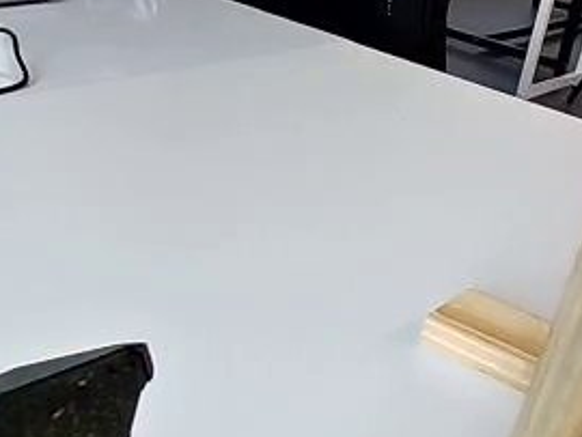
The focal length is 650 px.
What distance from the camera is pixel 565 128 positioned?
556 millimetres

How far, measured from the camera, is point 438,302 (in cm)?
31.7

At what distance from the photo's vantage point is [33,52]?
24.38 inches

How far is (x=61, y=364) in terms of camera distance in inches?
3.27

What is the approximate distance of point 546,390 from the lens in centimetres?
11.0

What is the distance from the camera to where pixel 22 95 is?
529mm
